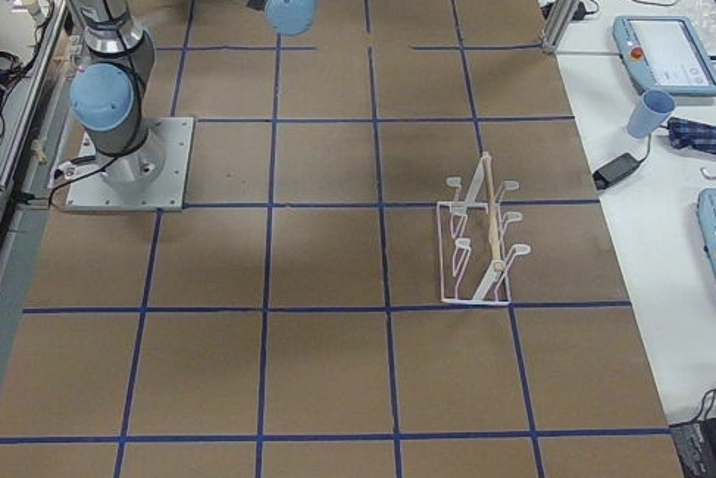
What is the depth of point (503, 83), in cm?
135.4
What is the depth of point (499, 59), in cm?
139.5
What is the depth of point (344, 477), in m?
0.91
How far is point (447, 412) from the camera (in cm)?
96.1
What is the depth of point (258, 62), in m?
1.39
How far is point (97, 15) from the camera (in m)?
1.00
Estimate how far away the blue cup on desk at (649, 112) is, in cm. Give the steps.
Physical span ≈ 12.2 cm
Edges: (633, 133), (665, 91)
Span in the image = √((665 − 633)² + (133 − 91)²) = 53 px
Focal length ≈ 540 px
Distance = focal length × physical span / span in the image = 540 × 12.2 / 53 = 124.3 cm
